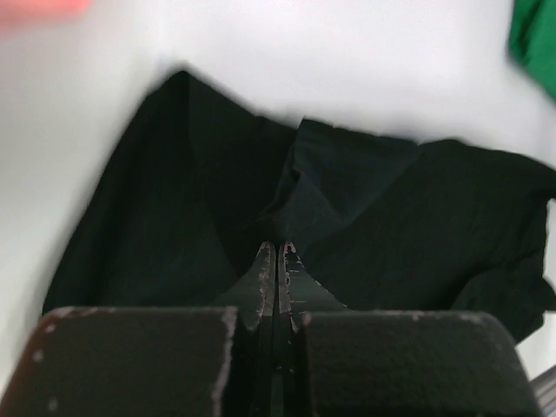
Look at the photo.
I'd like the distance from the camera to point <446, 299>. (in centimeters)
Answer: 41.1 cm.
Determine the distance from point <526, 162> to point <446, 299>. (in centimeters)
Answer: 22.4 cm.
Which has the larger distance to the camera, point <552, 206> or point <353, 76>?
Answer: Point <552, 206>.
